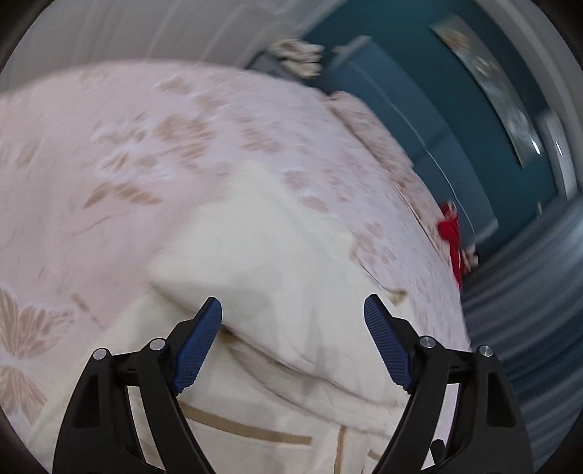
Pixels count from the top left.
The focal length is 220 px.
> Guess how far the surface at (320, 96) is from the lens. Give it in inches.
around 46.6 inches
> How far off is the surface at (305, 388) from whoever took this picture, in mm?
around 173 millimeters
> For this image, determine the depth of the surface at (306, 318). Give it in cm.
around 17.8 centimeters
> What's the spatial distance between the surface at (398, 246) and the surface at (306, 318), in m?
around 0.569 meters
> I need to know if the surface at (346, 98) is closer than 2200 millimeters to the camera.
yes
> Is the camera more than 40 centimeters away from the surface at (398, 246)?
yes
